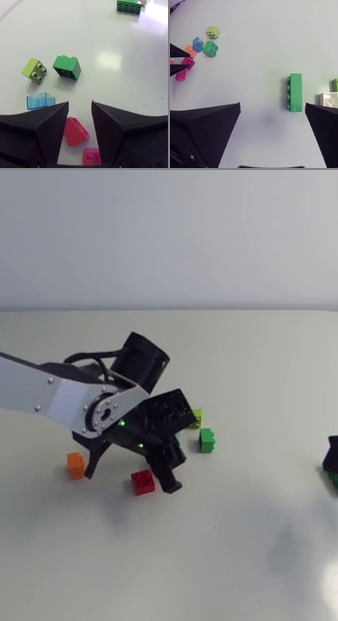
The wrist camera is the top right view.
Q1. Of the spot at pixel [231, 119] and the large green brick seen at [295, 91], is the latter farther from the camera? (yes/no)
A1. Yes

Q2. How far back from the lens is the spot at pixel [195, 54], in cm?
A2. Roughly 27.3cm

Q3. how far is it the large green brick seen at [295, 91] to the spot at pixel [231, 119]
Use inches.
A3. Roughly 4.2in

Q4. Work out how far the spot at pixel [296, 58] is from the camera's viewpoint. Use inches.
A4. Roughly 7.8in

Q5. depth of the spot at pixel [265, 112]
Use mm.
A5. Roughly 193mm

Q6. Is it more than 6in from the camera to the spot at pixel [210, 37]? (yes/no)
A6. Yes

